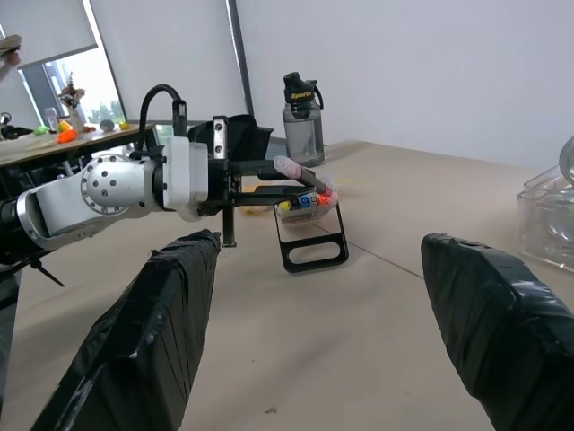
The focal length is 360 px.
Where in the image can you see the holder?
(309, 235)

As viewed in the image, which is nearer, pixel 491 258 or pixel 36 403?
pixel 491 258

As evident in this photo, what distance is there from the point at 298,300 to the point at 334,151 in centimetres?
53.6

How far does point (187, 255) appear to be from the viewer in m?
0.081

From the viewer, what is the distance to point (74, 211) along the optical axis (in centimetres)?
30.7

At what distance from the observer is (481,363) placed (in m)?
0.071

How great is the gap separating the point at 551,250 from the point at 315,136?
48.0 centimetres

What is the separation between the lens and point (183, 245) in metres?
0.088

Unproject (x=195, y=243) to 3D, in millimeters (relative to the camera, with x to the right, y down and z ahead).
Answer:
(-23, 7, 91)

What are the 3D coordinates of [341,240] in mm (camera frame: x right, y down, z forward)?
(61, 26, 395)

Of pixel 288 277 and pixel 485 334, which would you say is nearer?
pixel 485 334

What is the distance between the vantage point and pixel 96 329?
62 millimetres

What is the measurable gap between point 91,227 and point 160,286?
29.5 centimetres

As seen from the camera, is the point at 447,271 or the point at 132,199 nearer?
the point at 447,271

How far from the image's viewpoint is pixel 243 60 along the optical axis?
4.315ft

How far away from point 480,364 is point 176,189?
23.6 centimetres

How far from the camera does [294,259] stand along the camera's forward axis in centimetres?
41.6

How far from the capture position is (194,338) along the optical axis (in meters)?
0.078
